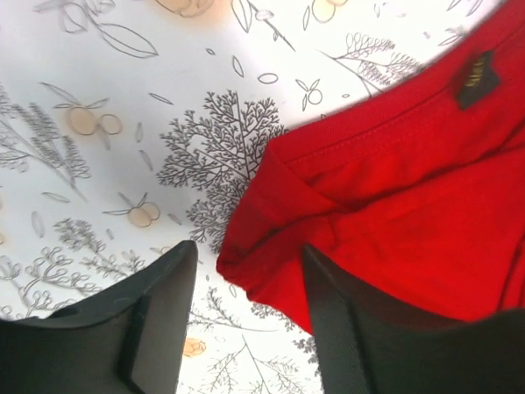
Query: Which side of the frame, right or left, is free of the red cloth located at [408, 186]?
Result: left
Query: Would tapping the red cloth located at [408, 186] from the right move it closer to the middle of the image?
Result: yes
